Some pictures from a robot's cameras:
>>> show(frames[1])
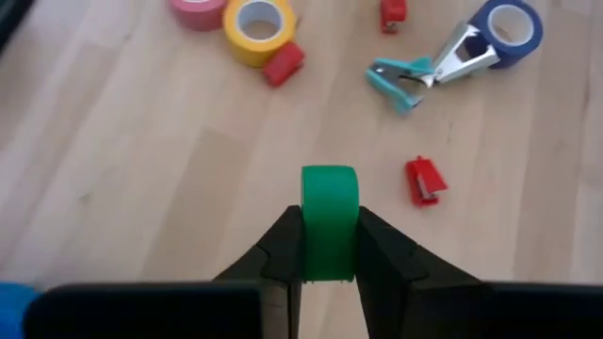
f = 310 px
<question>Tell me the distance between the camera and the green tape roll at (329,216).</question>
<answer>I'd estimate 92mm.</answer>
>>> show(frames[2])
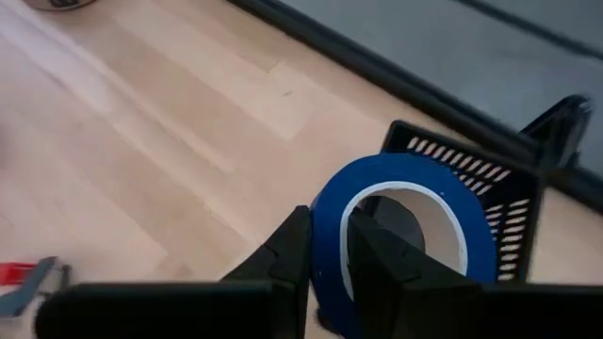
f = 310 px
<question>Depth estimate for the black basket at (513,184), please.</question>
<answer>Looks like 220mm.</answer>
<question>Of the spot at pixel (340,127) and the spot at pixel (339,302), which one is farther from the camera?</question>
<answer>The spot at pixel (340,127) sits farther back.</answer>
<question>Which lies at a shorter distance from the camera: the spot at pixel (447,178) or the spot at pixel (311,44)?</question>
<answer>The nearer one is the spot at pixel (447,178).</answer>
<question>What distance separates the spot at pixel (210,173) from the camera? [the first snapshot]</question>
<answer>The depth is 249mm.</answer>
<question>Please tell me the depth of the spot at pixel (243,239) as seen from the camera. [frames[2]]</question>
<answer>The spot at pixel (243,239) sits about 255mm away.</answer>
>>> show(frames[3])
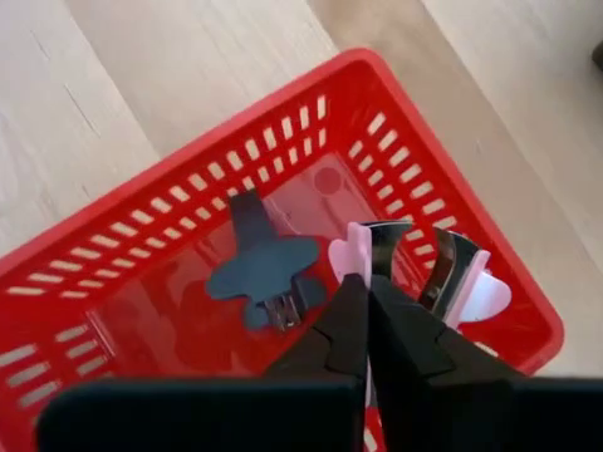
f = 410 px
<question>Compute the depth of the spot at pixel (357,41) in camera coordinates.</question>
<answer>The depth is 184mm.</answer>
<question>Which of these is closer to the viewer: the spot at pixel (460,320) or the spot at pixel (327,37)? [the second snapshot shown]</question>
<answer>It looks like the spot at pixel (460,320) is nearer.</answer>
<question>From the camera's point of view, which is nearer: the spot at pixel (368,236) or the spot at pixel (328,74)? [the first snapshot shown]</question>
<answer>That's the spot at pixel (368,236).</answer>
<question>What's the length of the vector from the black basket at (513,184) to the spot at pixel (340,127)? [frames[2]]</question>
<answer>I'd say 145mm.</answer>
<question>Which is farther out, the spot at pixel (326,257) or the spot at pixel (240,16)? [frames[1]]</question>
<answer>The farther one is the spot at pixel (240,16).</answer>
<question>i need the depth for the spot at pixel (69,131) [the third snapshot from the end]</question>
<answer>It's 249mm away.</answer>
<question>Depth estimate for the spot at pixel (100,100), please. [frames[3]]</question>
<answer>Approximately 179mm.</answer>
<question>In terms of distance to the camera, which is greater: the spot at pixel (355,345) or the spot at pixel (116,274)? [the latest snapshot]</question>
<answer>That's the spot at pixel (116,274).</answer>
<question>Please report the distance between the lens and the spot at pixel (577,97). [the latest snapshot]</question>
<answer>That's 183mm.</answer>
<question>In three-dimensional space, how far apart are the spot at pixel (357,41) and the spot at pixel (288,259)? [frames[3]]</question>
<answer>They're about 106mm apart.</answer>
